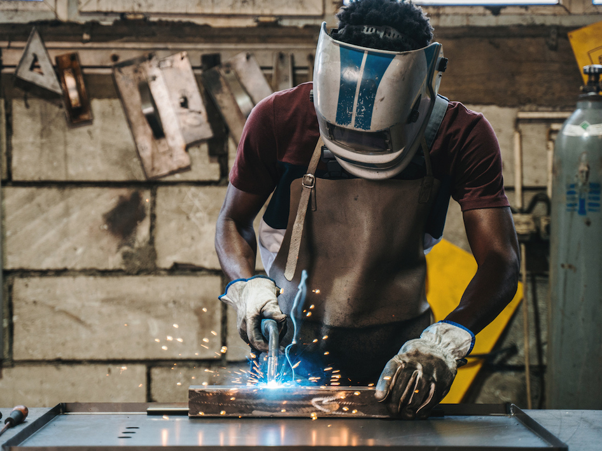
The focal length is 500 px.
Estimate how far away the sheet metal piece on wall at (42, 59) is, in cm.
249.6
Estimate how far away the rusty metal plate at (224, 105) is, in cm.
252.7
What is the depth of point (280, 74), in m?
2.54
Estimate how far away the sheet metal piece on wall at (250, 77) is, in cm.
253.9
